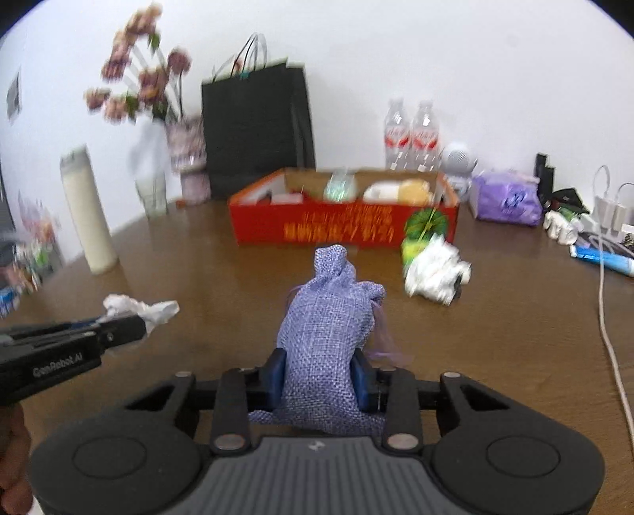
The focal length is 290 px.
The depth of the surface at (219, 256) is 43 centimeters.
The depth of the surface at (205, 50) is 60 centimeters.
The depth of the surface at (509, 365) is 21 centimeters.
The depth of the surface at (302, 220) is 40 centimeters.
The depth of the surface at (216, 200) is 72 centimeters.
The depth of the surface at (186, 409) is 7 centimeters.
